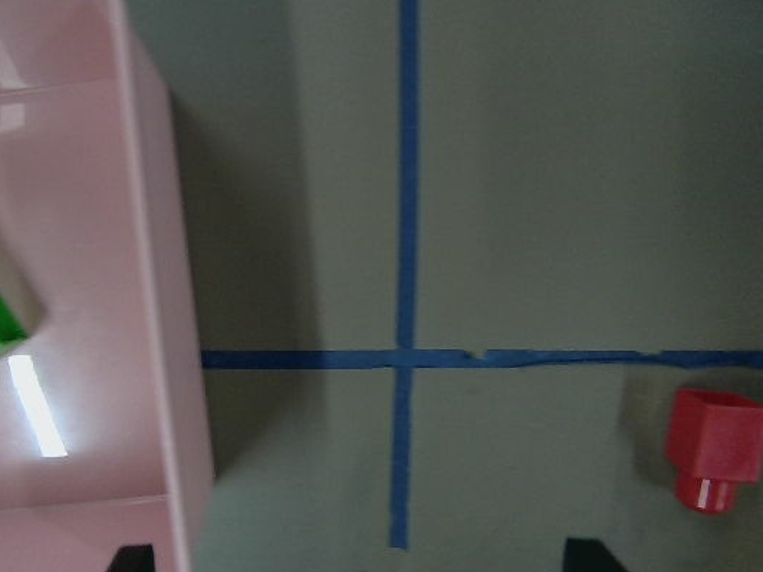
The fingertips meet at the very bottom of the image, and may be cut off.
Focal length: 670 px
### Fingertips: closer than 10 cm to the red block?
No

